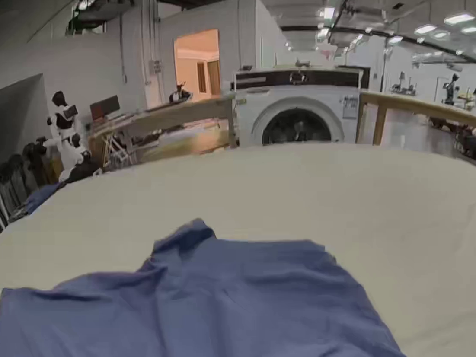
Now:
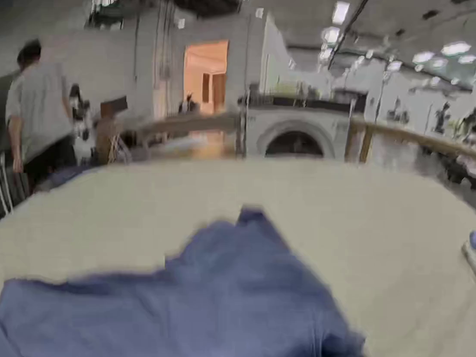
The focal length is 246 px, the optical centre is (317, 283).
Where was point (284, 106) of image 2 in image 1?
[281, 84]
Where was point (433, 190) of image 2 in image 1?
[474, 178]
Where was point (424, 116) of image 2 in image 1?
[431, 88]
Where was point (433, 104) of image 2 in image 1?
[440, 76]
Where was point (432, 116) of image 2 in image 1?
[440, 89]
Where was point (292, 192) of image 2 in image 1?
[294, 197]
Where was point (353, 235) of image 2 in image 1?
[397, 280]
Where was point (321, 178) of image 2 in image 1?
[333, 169]
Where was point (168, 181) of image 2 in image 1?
[135, 195]
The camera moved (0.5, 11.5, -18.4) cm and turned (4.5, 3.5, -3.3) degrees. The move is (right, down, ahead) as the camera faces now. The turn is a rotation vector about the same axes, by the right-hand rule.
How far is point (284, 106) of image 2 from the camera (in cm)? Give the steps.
Match in image 1: (281, 84)
Lens distortion: too large to triangulate
Depth by eye ≈ 110.7 cm
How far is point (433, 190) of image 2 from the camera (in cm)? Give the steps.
Match in image 1: (474, 178)
Lens distortion: too large to triangulate
Depth by eye ≈ 83.6 cm
